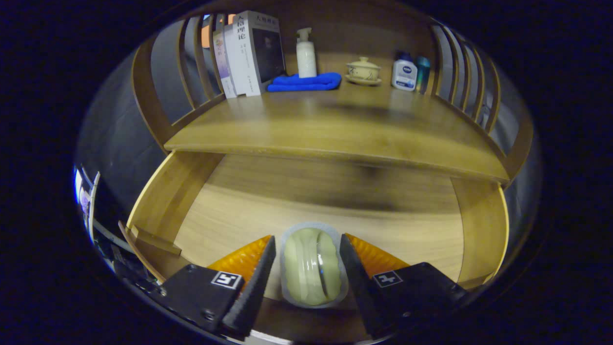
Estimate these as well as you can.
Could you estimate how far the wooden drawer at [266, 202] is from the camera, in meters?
0.229 m

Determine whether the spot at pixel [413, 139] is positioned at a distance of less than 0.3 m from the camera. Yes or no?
yes

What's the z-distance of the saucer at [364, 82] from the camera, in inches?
10.8 in

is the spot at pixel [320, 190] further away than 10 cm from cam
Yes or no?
yes

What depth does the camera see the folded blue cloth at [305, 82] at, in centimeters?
25.0 cm

